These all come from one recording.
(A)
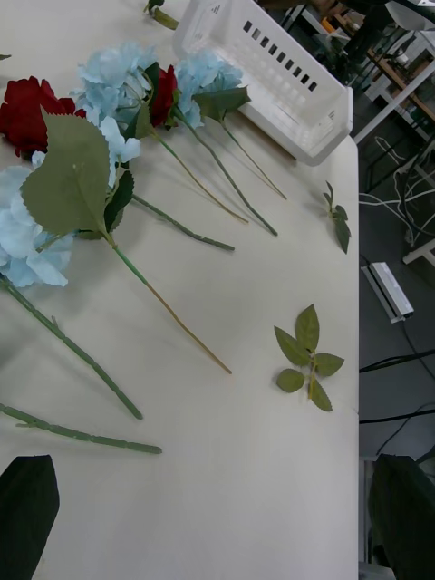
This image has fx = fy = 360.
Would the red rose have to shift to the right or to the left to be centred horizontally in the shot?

Right.

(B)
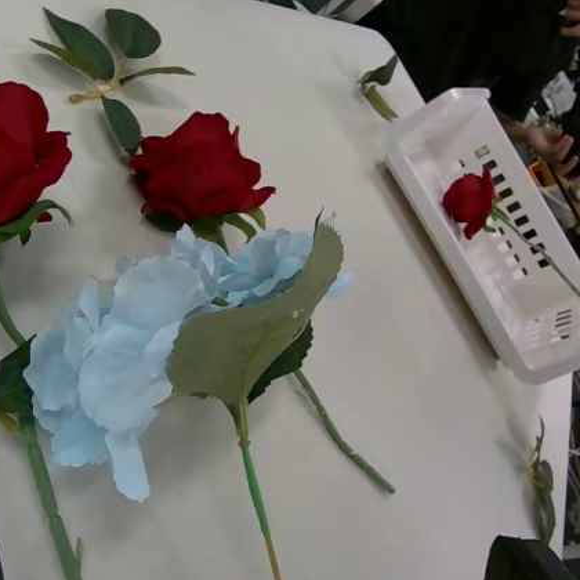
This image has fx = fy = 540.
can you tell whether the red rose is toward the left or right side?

Left.

